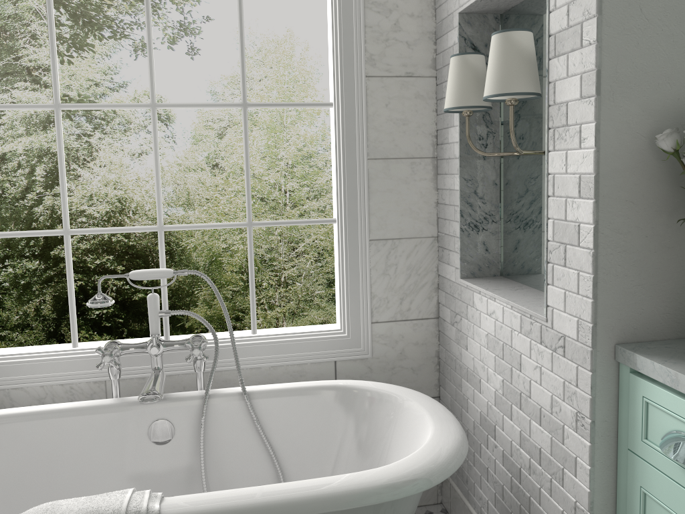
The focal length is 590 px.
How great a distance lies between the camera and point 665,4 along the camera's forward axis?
1.54 m

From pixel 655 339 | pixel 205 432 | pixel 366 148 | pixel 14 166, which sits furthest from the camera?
pixel 14 166

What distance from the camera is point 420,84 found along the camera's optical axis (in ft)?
8.78

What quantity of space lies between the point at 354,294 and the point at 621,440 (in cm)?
133

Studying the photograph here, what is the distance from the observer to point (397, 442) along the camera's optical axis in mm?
2237

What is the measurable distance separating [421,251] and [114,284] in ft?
18.7

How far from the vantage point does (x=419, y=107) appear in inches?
106

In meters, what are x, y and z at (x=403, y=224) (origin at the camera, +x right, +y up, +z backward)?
(0.28, 0.03, -2.73)

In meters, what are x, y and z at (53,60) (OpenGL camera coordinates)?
(-1.18, 0.70, -2.42)

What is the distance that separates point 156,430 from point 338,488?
0.98 metres

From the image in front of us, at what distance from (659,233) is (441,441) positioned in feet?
2.98

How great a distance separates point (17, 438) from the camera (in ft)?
7.27

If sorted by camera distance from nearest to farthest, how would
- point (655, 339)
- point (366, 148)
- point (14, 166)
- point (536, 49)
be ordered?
point (655, 339) → point (536, 49) → point (366, 148) → point (14, 166)

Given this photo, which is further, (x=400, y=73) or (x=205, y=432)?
(x=400, y=73)

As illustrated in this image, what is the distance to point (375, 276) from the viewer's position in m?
2.72

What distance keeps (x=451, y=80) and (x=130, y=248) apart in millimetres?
6075

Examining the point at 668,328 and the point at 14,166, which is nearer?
the point at 668,328

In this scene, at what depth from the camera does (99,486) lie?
7.41 ft

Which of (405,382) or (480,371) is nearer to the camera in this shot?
(480,371)

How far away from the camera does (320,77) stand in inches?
301

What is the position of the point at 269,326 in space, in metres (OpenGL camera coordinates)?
(-0.97, -1.24, -7.83)

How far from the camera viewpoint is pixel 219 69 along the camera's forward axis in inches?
292

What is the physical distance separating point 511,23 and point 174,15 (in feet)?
19.3
